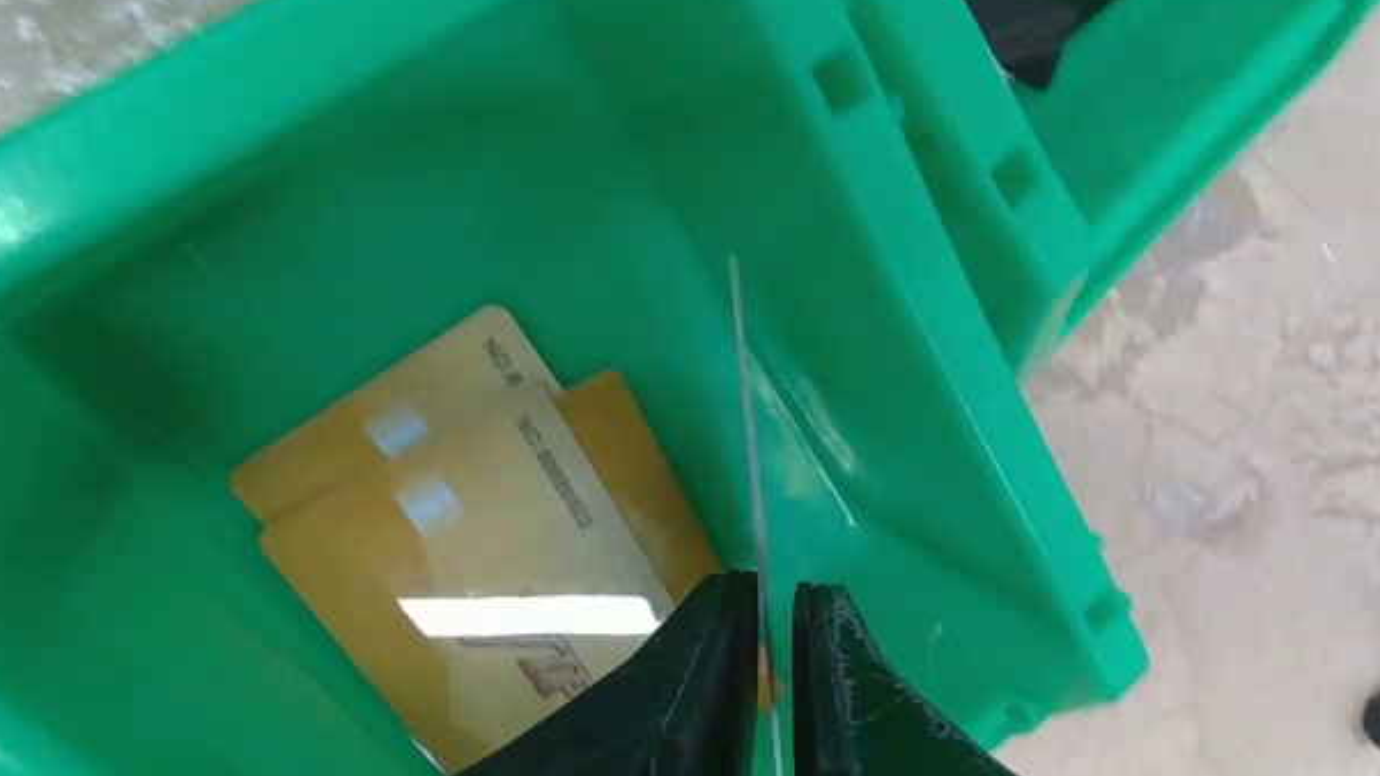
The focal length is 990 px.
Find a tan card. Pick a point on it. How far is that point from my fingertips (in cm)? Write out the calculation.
Where the fingertips would meet: at (776, 596), depth ≈ 14.8 cm
Tan card: at (478, 359), depth ≈ 17.2 cm
Ahead = object depth - fingertip depth = 17.2 - 14.8 = 2.4 cm
Right of the fingertips ≈ -5.3 cm
Down from the fingertips ≈ -3.7 cm
Total distance = sqrt(ahead^2 + right^2 + down^2) = sqrt(2.4^2 + (-5.3)^2 + (-3.7)^2) = 6.9 cm
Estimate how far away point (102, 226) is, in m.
0.09
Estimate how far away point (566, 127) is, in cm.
17.3
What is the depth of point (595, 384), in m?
0.18
